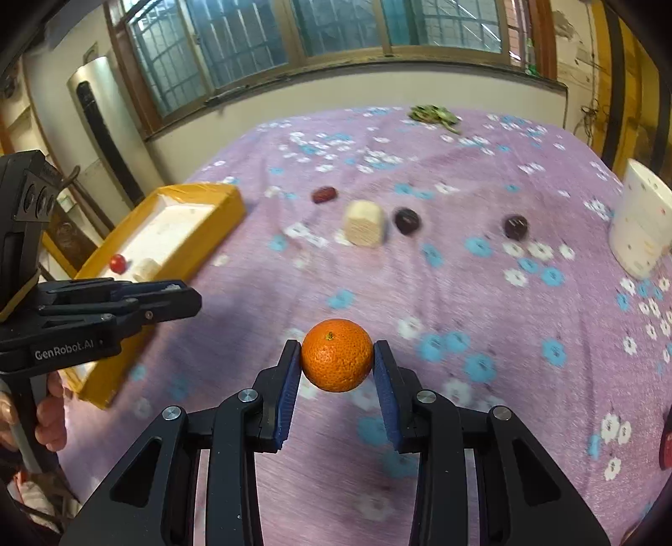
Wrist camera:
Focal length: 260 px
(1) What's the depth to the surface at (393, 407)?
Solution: 77 millimeters.
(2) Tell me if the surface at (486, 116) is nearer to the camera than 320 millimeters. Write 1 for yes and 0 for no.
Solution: 0
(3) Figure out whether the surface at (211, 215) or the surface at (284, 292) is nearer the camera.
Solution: The surface at (284, 292).
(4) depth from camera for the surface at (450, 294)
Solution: 180 millimeters.
